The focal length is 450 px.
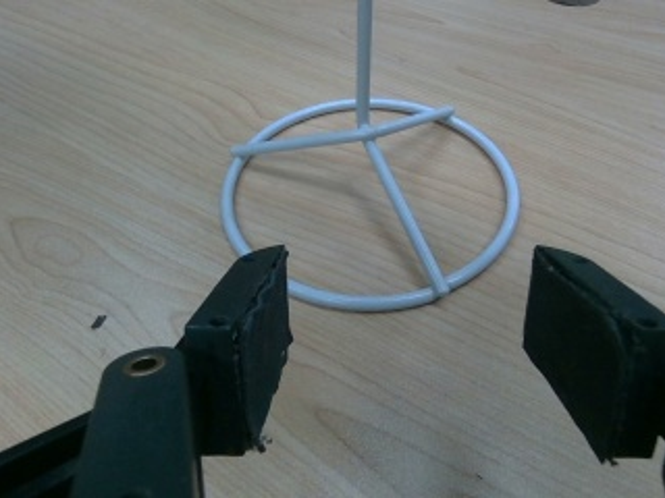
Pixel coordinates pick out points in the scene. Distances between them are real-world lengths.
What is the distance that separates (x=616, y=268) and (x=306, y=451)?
13.9cm

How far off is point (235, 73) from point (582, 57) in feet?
0.732

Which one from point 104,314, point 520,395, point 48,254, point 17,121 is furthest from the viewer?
point 17,121

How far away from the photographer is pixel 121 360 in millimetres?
70

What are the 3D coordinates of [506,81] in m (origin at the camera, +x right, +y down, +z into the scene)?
(0.105, -0.101, 0.264)

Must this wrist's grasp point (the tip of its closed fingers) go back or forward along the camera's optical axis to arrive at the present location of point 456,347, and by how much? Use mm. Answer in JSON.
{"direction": "forward", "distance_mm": 47}

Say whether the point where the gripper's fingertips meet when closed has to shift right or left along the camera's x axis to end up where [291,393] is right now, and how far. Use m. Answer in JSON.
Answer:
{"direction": "left", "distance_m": 0.031}

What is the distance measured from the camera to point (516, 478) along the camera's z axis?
130 millimetres

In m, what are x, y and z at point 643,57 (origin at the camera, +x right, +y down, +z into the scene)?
(0.203, -0.126, 0.277)

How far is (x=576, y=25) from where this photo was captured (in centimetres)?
30.7

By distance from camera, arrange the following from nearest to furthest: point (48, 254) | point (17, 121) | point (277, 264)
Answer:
1. point (277, 264)
2. point (48, 254)
3. point (17, 121)

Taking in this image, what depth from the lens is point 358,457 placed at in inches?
5.42

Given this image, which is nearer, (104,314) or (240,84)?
(104,314)

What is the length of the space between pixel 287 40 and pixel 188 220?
0.554 ft

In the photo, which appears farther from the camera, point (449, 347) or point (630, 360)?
point (449, 347)

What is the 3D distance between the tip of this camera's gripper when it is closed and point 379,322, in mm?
59

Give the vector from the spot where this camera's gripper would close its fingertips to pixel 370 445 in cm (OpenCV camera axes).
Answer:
(-0.6, 5.5, 2.8)

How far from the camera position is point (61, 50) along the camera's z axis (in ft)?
1.025

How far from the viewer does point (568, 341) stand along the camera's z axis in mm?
82

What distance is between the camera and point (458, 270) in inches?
6.82

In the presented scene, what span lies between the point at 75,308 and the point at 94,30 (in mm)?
242

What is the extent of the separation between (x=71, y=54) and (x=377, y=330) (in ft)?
0.927

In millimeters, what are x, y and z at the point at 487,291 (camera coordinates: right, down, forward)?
(60, 17, 172)

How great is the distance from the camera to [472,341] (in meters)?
0.159

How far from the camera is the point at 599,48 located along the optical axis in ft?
0.937

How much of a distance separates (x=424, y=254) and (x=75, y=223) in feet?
0.508
